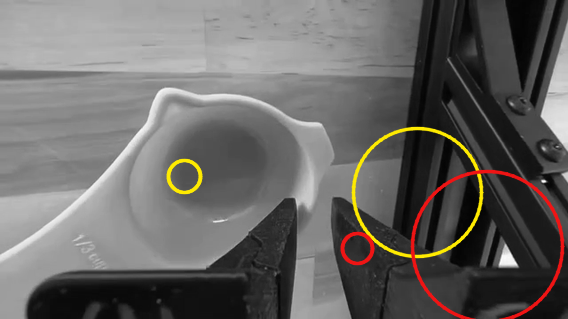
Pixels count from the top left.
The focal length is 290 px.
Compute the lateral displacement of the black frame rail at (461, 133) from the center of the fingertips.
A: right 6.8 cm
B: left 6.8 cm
A

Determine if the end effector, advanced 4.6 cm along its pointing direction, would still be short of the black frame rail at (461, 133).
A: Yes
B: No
B

